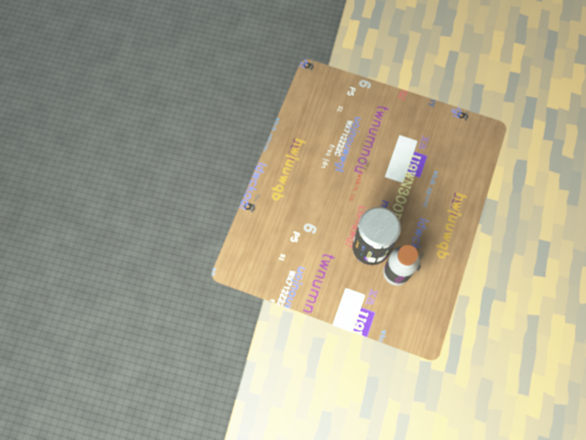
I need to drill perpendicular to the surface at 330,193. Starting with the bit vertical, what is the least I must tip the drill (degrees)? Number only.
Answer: 0
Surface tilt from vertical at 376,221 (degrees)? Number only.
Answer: 90
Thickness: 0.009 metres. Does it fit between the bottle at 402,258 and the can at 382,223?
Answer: no
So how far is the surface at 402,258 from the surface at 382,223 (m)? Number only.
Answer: 0.063
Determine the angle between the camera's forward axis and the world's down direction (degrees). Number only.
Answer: 18
